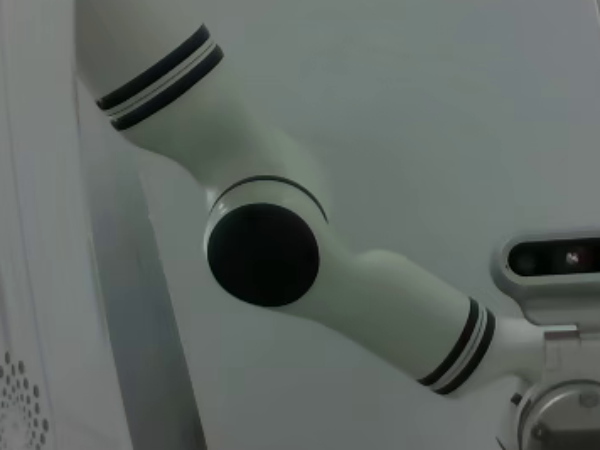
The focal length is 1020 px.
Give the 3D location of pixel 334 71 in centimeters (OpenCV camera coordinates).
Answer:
(2.8, -12.5, 83.4)

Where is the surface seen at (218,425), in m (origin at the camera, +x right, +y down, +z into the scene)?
(-0.070, 0.173, 0.876)

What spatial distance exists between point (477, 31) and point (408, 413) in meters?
0.317

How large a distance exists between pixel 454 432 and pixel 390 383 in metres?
0.066

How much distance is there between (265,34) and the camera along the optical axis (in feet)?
2.756

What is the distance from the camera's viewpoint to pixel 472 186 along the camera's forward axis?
0.825 m

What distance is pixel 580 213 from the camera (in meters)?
0.814

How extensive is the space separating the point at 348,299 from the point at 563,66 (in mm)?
337

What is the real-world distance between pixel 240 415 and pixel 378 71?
31.3 centimetres

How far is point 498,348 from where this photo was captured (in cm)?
59.5

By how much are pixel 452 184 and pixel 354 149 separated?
8.5 centimetres

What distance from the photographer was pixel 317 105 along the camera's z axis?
839mm

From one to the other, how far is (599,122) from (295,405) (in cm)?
33.9

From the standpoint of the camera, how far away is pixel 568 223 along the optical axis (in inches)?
32.13

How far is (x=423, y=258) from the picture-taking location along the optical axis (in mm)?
837

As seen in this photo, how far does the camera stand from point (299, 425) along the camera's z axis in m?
0.864

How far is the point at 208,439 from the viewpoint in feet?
2.882

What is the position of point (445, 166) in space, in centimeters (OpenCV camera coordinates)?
(11.8, -4.8, 82.7)
